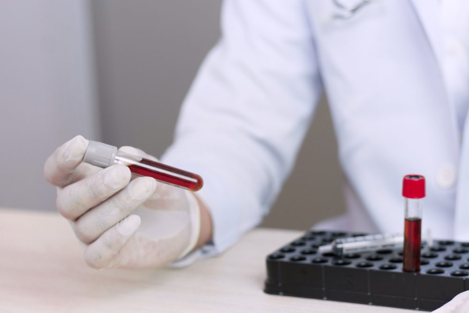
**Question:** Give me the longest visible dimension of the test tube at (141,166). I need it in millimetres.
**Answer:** 103 mm

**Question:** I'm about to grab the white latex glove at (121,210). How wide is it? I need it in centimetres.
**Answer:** 10.8 cm

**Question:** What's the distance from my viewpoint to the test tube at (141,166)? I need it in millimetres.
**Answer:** 743 mm

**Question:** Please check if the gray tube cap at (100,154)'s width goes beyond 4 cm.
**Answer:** no

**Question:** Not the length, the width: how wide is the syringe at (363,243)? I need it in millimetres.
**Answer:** 14 mm

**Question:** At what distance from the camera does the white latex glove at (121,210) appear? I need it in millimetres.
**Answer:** 739 mm

